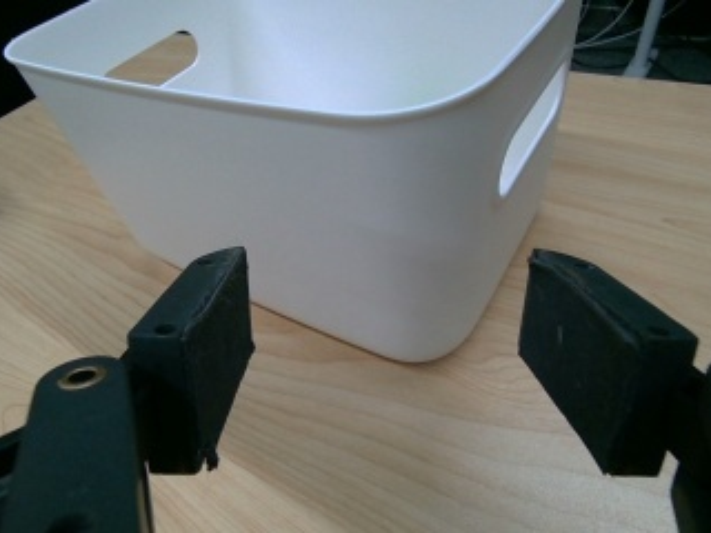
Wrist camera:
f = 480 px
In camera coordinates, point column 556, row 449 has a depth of two hundred eleven millimetres.
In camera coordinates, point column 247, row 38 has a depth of three hundred sixty-one millimetres.
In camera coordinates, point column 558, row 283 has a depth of ninety millimetres.
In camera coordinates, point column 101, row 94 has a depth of one hundred ninety-eight millimetres.
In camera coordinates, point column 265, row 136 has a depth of one hundred sixty-three millimetres.
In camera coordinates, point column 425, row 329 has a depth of two hundred seventeen millimetres.
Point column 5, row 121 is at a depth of five hundred fifty-eight millimetres.
